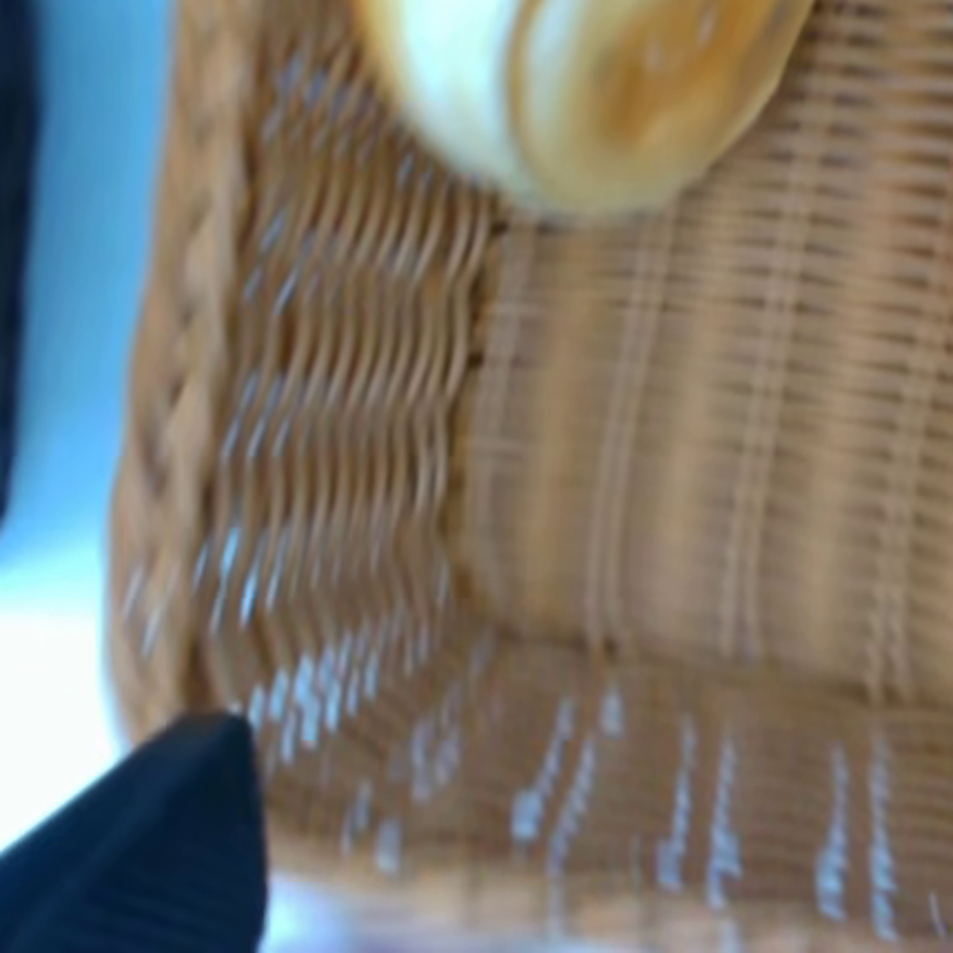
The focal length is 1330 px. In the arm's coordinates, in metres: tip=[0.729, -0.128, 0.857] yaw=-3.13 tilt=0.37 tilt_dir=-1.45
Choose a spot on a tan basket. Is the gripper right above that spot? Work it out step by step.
Tan basket: pixel (674, 581)
Going straight down, the gripper lands at: (714, 574)
Offset right in the image: about -0.008 m
Offset up in the image: about -0.002 m
Image right, in the arm's axes = (cos(yaw), sin(yaw)) = (cos(-3.13), sin(-3.13)) = (-1.000, -0.012)
Image up, in the arm's axes = (-sin(yaw), cos(yaw)) = (0.012, -1.000)
Move = offset right * image right + offset up * image up = -0.008 * (-1.000, -0.012) + (-0.002) * (0.012, -1.000) = (0.008, 0.002) m
New position = tip + move = (0.729, -0.128) + (0.008, 0.002) = (0.737, -0.126) m
Length of the move = sqrt(0.008^2 + 0.002^2) = 0.008 m
Lined up (within 0.02 m)? 0.008 < 0.02, so yes
